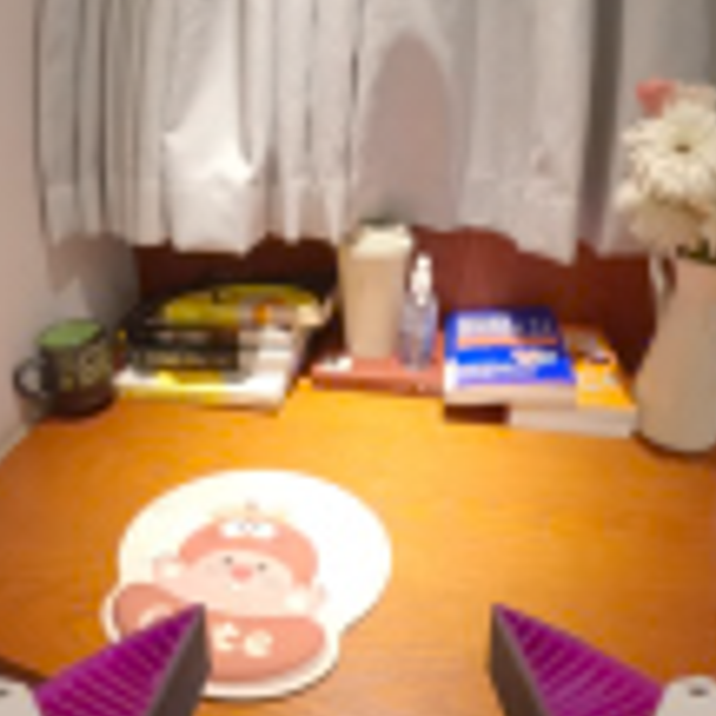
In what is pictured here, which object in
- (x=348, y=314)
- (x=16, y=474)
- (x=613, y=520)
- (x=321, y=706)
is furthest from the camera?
(x=348, y=314)

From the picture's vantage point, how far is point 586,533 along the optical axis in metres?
0.478

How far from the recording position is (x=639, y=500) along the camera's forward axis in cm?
51.3

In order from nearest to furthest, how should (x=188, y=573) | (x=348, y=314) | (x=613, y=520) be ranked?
(x=188, y=573) → (x=613, y=520) → (x=348, y=314)

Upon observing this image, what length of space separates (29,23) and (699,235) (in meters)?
0.742

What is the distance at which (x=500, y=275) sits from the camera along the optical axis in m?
0.769

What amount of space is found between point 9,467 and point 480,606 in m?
0.502

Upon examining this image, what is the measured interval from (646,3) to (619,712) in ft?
2.153

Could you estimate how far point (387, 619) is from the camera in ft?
1.317

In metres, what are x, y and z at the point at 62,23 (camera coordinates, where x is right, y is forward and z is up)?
(-0.334, 0.521, 0.394)

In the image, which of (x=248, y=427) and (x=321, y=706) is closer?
(x=321, y=706)

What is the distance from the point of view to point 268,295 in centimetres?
72.3

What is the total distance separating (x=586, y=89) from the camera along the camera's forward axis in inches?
19.85

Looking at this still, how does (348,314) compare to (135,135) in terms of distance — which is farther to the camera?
(348,314)

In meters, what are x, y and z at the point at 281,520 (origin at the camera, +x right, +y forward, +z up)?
(-0.066, 0.491, -0.141)

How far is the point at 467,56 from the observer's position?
1.983 ft

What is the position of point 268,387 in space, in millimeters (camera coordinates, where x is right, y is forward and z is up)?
(-101, 654, -33)

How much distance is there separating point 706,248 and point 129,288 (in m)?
0.766

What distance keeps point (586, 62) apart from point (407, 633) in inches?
21.32

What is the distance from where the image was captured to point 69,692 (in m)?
0.094

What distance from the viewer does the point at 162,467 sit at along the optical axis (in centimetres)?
56.1

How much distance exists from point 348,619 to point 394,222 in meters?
0.449

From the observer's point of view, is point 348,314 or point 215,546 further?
point 348,314
